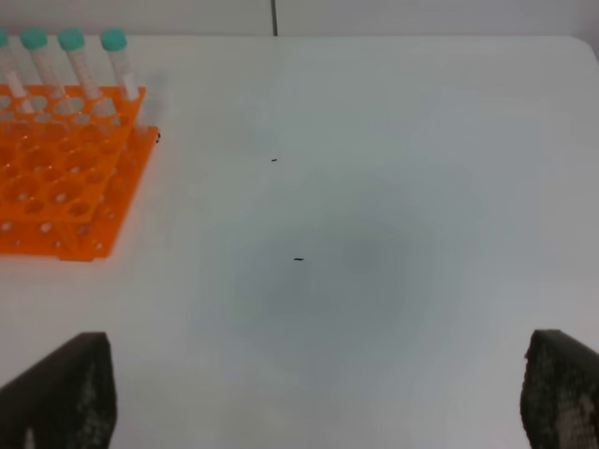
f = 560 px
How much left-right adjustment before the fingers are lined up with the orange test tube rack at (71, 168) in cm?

Left by 19.5 cm.

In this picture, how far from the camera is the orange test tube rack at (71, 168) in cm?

Around 48.2 cm.

